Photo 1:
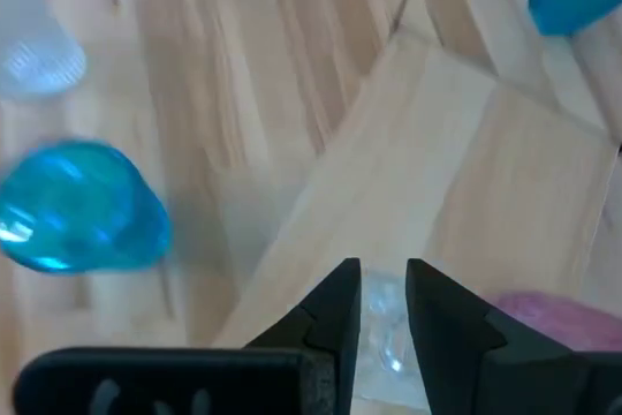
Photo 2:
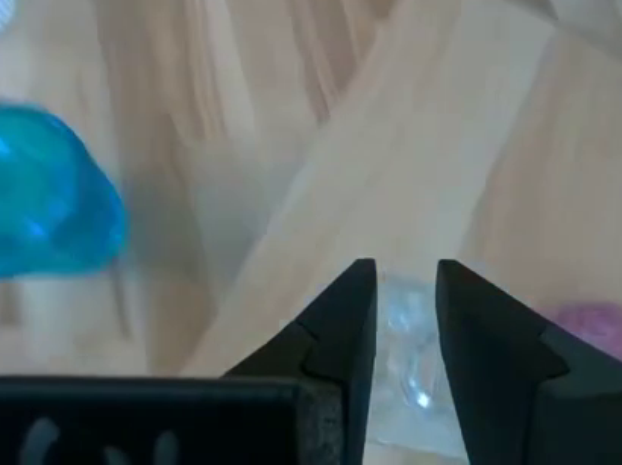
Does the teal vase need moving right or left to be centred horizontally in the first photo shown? right
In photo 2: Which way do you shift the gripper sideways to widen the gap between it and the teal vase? right
